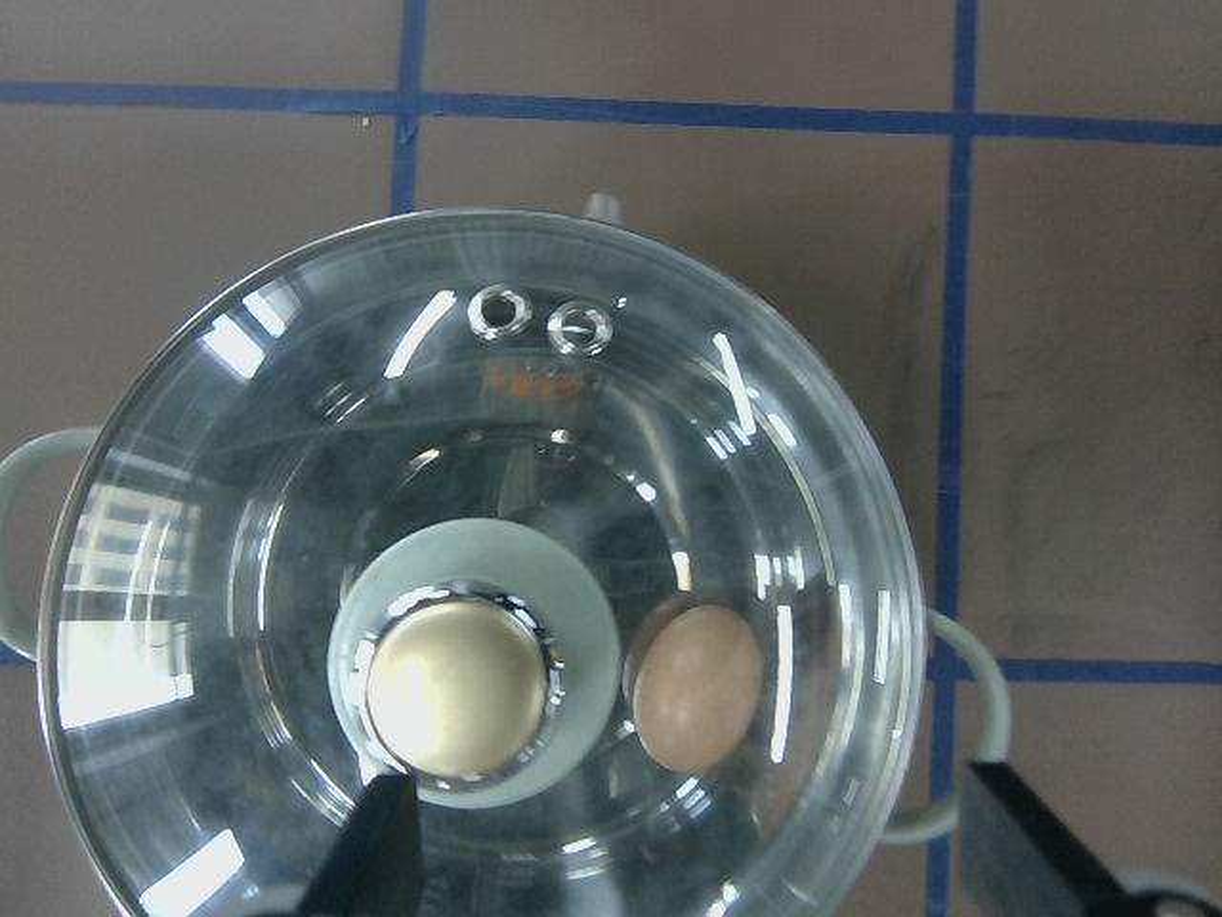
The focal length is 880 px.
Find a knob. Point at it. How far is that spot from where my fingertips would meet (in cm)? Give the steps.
Where the fingertips would meet: at (682, 784), depth ≈ 16.0 cm
Knob: at (459, 688), depth ≈ 18.2 cm
Ahead = object depth − fingertip depth = 18.2 − 16.0 = 2.2 cm
Right of the fingertips ≈ -4.4 cm
Down from the fingertips ≈ -1.1 cm
Straight-line distance = √(ahead² + right² + down²) = √(2.2² + (-4.4)² + (-1.1)²) = 5.0 cm
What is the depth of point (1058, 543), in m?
0.378
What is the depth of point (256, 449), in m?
0.262
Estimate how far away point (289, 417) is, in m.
0.264
